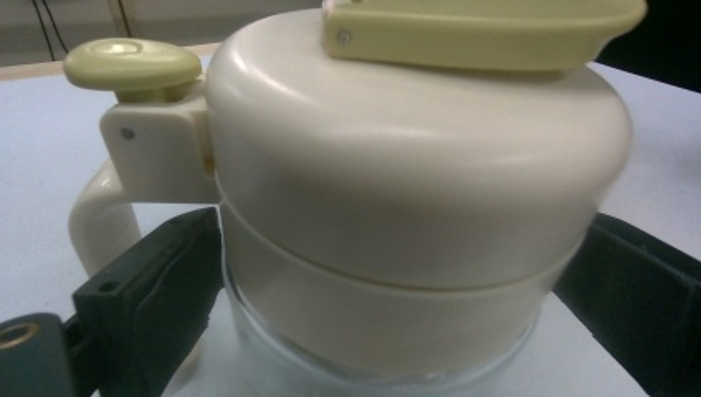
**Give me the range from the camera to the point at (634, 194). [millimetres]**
248 millimetres from the camera.

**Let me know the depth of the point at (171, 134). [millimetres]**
Roughly 65 millimetres from the viewpoint.

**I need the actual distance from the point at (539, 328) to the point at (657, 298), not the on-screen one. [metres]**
It comes to 0.109 metres.

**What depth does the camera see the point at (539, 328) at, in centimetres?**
About 15.9 centimetres.

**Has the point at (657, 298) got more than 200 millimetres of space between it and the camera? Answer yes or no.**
No

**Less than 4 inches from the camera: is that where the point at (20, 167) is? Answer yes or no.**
No

